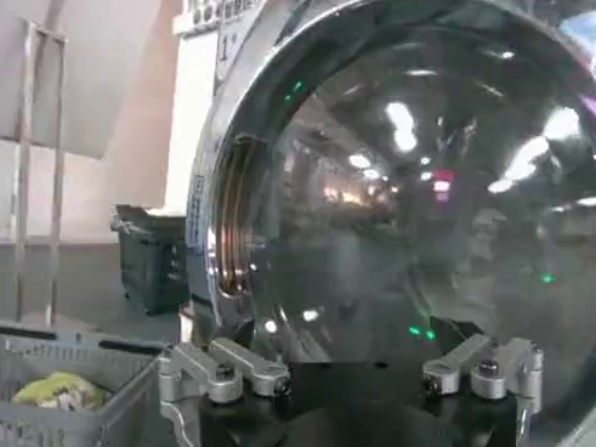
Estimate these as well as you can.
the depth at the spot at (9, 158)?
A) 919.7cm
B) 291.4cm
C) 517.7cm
B) 291.4cm
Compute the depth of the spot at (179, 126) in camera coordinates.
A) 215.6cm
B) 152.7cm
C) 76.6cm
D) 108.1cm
A) 215.6cm
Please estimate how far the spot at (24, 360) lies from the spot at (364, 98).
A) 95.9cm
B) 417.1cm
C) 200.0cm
A) 95.9cm
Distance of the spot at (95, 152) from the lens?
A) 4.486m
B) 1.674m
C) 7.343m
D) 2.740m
B) 1.674m
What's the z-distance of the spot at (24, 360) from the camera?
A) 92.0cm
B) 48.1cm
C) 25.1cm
A) 92.0cm
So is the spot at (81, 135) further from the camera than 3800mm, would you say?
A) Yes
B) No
B) No
